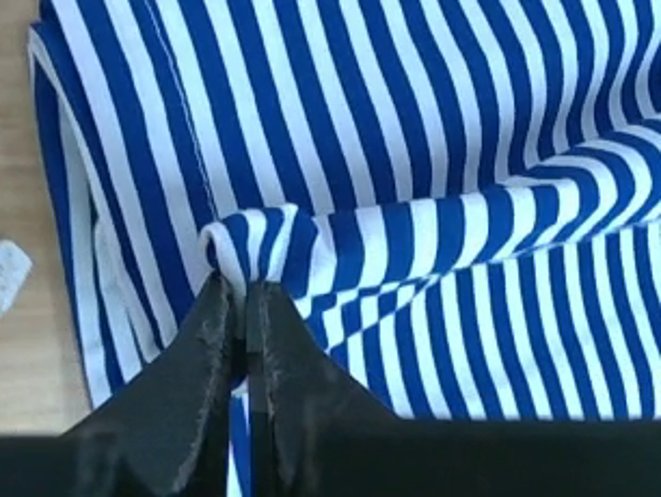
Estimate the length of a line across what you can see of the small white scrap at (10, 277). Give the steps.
Actual span ≈ 1.5 cm
Edge pixels: (10, 240), (10, 307)
Apparent span = 307 - 240 = 67 px
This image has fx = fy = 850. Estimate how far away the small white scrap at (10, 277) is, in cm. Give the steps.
Depth = focal length · actual span / apparent span = 850 · 1.5 / 67 = 19.0 cm
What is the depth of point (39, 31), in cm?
17.2
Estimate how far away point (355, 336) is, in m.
0.204
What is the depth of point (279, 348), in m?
0.108
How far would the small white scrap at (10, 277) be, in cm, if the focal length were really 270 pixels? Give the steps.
Depth = focal length · actual span / apparent span = 270 · 1.5 / 67 = 6.0 cm
